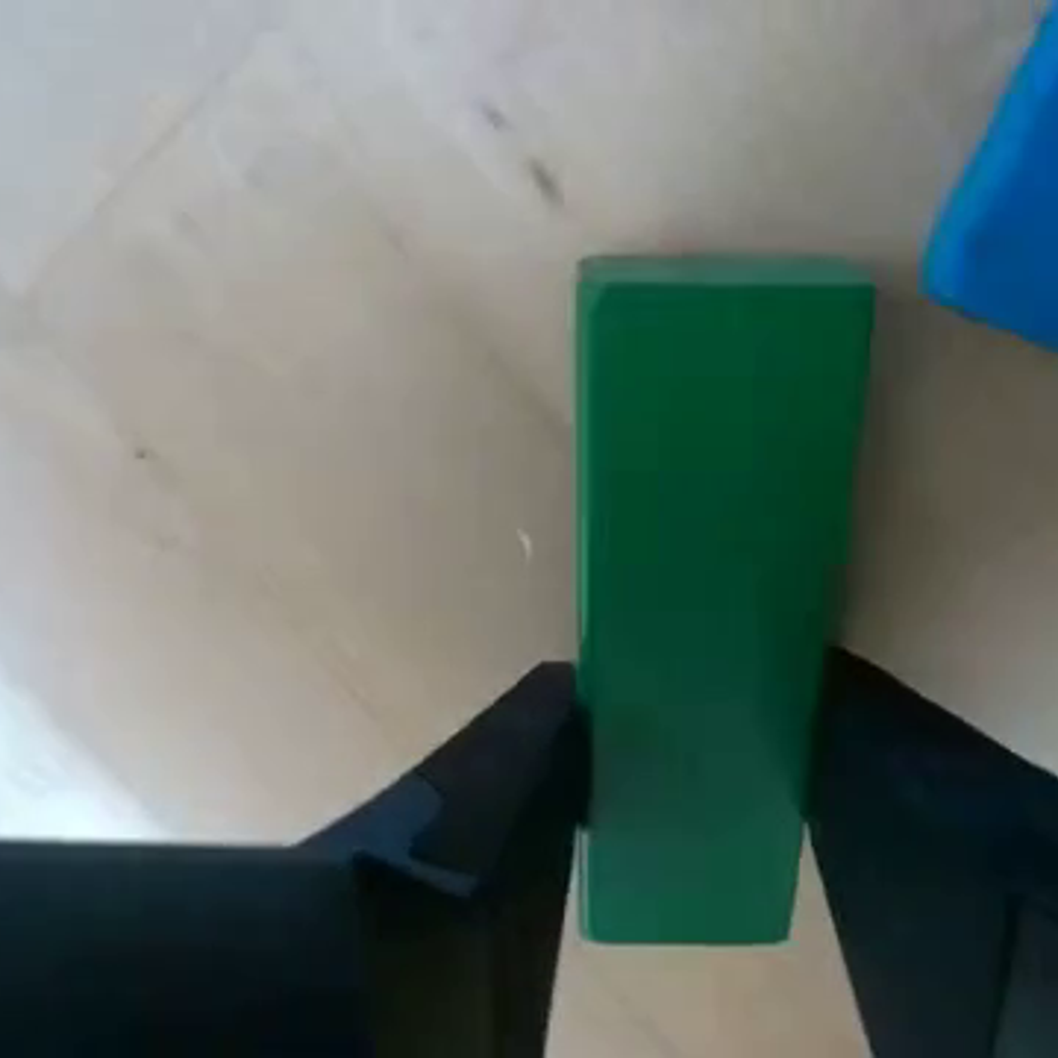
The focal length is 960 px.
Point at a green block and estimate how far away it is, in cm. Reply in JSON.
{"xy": [724, 339], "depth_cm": 7.9}
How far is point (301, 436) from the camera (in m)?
0.107
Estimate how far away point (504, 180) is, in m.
0.090
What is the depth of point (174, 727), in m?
0.132
